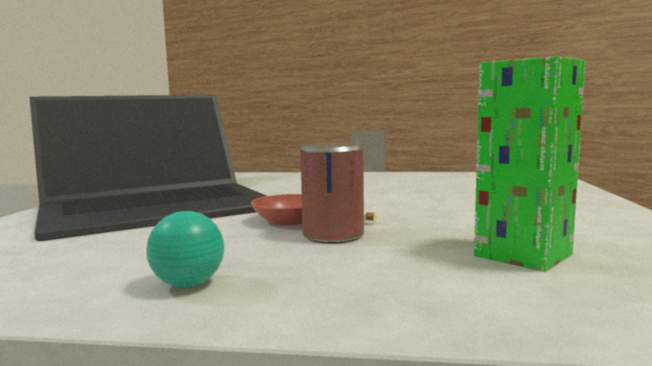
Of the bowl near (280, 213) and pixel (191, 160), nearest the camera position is the bowl near (280, 213).
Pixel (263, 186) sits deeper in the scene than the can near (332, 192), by 40.3 cm.
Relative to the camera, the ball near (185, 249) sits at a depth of 39.7 cm.
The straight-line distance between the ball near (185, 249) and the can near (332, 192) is 19.1 cm.
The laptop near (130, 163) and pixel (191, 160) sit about 10.7 cm from each other.
